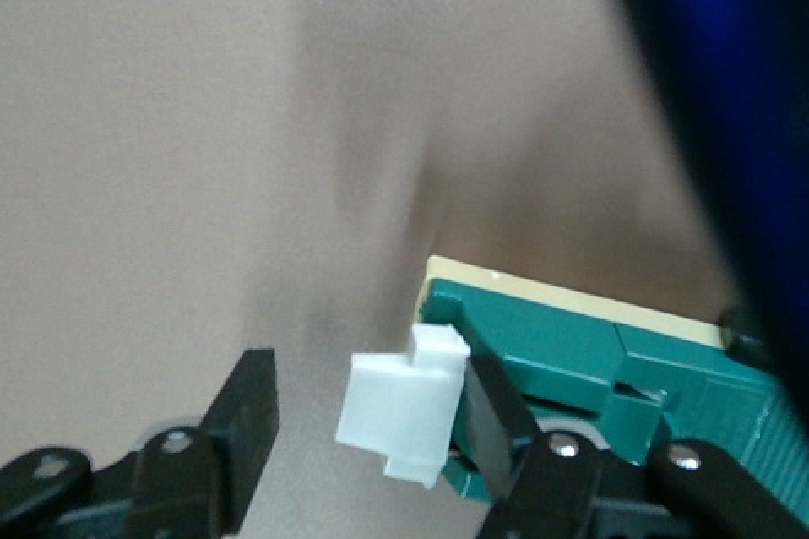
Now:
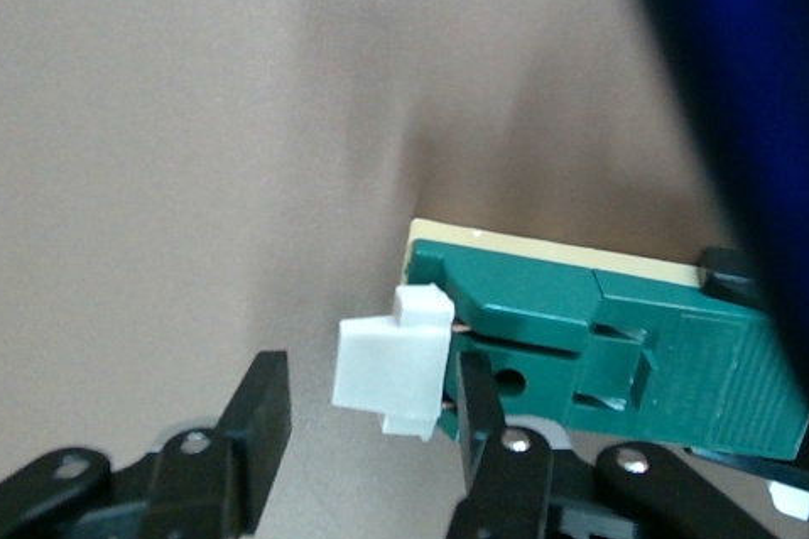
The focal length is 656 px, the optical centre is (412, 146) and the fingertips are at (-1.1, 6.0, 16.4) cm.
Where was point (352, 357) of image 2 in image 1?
[360, 393]
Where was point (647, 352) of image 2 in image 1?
[668, 415]
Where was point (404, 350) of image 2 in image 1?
[414, 391]
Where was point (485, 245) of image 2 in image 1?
[504, 290]
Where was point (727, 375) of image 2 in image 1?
[748, 446]
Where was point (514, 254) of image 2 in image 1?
[534, 301]
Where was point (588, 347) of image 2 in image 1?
[608, 406]
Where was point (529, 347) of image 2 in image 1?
[546, 403]
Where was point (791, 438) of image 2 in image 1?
out of view
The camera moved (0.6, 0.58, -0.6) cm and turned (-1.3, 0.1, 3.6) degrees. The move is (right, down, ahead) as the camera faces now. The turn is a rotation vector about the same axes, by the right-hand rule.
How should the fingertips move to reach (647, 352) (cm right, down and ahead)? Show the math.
Match in image 1: (668, 415)
Lens distortion: small
With the camera's turn undone = (668, 415) rotated by (1.3, -0.1, -3.6) degrees = (680, 381)
Shift in x = 680 - 647 = 33 px
Pixels from centre = 680 - 412 = 268 px
Depth = (focal length * move right - pixels from centre * move ahead) / shift = (656 * 0.6 - 268 * (-0.6)) / 33 = (393.6 - (-160.8)) / 33 = 554.4 / 33 = 16.8 cm
Right of the camera = (x - centre x) * depth / focal length = (647 - 412) * 16.8 / 656 = 6.0 cm
Down from the camera = (y - centre y) * depth / focal length = (352 - 146) * 16.8 / 656 = 5.3 cm
From the fingertips = (right, down, depth) - fingertips = (6.0, 5.3, 16.8) - (-1.1, 6.0, 16.4) = (7.1, -0.7, 0.4) cm
If I closed now, would that point be between the fingertips? no
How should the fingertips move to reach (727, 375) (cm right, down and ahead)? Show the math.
Match in image 1: (748, 446)
Lens distortion: small
With the camera's turn undone = (748, 446) rotated by (1.3, -0.1, -3.6) degrees = (761, 407)
Shift in x = 761 - 727 = 34 px
Pixels from centre = 761 - 412 = 349 px
Depth = (focal length * move right - pixels from centre * move ahead) / shift = (656 * 0.6 - 349 * (-0.6)) / 34 = (393.6 - (-209.4)) / 34 = 603 / 34 = 17.7 cm
Right of the camera ≈ 8.6 cm
Down from the camera ≈ 6.3 cm
From the fingertips = (right, down, depth) - fingertips = (8.6, 6.3, 17.7) - (-1.1, 6.0, 16.4) = (9.7, 0.3, 1.3) cm
If I closed now, would that point be between the fingertips? no
